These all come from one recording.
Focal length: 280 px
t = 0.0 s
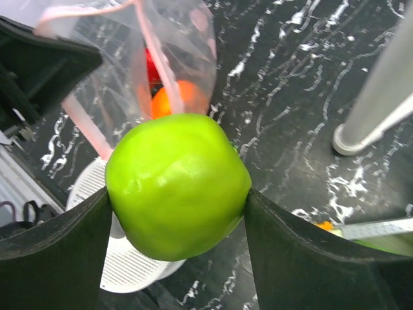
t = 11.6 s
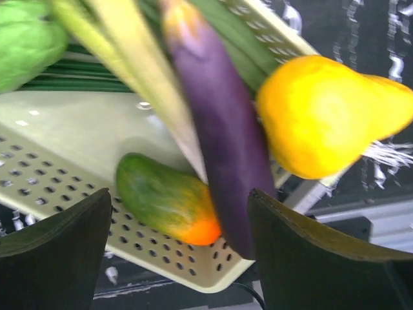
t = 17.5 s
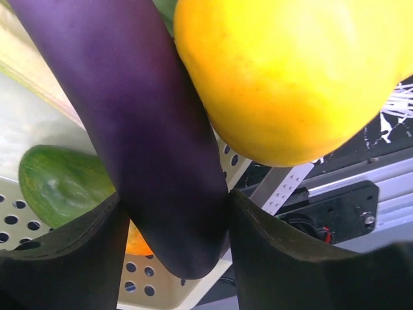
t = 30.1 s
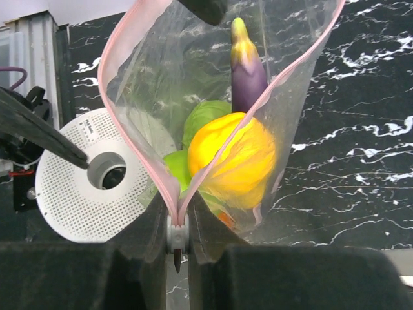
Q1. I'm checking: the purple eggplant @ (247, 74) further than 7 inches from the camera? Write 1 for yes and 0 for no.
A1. 1

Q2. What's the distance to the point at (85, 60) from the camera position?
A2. approximately 20.7 inches

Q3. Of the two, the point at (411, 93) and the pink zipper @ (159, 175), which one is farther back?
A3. the point at (411, 93)

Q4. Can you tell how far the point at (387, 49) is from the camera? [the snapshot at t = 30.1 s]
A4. approximately 20.7 inches

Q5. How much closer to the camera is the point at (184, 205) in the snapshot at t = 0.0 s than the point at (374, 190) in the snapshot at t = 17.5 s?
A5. 6.6 inches

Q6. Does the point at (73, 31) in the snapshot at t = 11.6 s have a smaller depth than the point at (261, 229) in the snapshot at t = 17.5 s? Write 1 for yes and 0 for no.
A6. 0

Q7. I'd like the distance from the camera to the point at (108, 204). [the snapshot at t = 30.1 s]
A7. approximately 13.9 inches

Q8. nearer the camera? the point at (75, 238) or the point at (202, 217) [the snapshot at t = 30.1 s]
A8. the point at (202, 217)

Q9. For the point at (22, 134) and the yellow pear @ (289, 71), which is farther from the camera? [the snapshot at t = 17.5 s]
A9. the point at (22, 134)

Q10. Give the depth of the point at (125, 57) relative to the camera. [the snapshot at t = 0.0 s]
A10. approximately 10.3 inches

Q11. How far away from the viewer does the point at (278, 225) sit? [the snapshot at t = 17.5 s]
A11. approximately 3.7 inches

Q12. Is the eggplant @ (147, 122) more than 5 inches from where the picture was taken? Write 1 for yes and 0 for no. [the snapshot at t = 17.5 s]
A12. 0

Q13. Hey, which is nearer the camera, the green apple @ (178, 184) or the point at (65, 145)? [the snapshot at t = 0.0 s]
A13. the green apple @ (178, 184)

